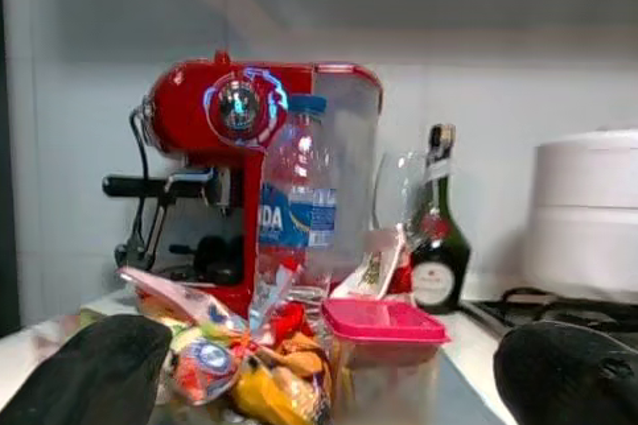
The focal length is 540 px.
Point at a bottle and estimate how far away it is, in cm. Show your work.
Location: (440, 244)
Opposite edges: (433, 126), (443, 313)
Size in the image = √((443 − 433)² + (313 − 126)²) = 187 px
Actual size ≈ 24.3 cm
Depth = focal length × actual size / size in the image = 540 × 24.3 / 187 = 70.2 cm
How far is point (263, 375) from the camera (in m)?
0.291
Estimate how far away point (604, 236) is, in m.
0.550
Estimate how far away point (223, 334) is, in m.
0.300
